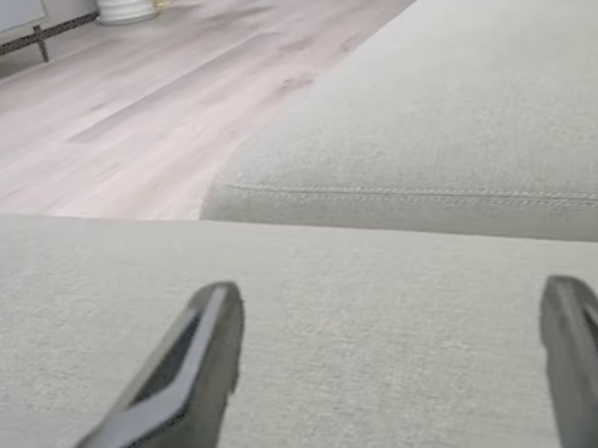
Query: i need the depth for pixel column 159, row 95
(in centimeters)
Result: 234.7
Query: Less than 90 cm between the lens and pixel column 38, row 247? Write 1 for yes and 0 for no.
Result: 1
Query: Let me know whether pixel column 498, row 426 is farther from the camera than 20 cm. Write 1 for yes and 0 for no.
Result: 1
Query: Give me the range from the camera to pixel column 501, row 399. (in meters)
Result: 0.295
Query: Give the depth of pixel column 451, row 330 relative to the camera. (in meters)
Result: 0.348
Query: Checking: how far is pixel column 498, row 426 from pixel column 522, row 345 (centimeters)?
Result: 5.7
